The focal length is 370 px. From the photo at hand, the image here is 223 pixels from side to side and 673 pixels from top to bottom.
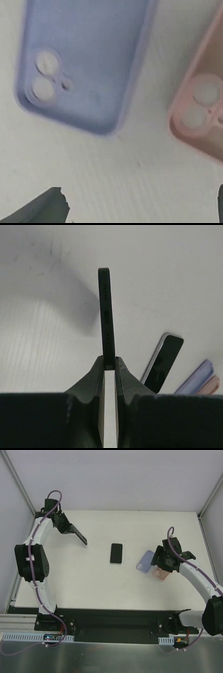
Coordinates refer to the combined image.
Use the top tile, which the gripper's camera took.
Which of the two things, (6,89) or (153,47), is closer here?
(153,47)

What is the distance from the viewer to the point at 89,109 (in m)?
0.246

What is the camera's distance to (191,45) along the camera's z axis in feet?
0.706

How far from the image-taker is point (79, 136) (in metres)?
0.254

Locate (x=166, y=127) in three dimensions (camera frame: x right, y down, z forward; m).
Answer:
(0.035, 0.010, 0.232)

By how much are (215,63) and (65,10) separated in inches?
3.78

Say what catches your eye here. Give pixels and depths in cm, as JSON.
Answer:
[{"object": "purple case", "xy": [97, 13], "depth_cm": 22.8}]

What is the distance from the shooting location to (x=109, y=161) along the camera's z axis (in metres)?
0.252

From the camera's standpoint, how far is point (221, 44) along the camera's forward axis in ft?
0.678

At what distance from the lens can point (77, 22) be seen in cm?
23.3

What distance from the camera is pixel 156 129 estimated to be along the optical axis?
23.5 centimetres

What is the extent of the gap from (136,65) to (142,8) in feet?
0.107

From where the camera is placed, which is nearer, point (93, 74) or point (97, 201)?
point (93, 74)

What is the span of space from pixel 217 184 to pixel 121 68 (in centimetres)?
9.7

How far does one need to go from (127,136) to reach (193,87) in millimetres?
55

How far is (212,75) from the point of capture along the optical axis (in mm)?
212

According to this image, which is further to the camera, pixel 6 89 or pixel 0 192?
pixel 0 192

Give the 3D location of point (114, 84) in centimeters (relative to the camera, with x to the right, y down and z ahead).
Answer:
(0.3, -1.7, 23.6)
